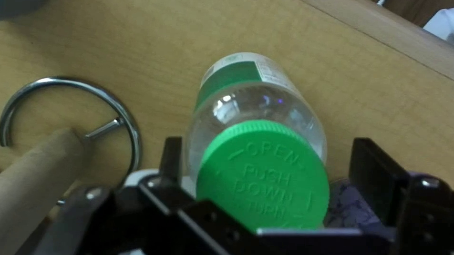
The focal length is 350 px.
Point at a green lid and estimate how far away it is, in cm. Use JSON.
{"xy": [262, 177], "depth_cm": 14.8}
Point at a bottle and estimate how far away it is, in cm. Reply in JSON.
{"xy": [256, 145], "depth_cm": 14.7}
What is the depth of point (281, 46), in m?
0.295
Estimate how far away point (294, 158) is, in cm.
14.8
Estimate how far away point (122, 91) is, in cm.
31.3
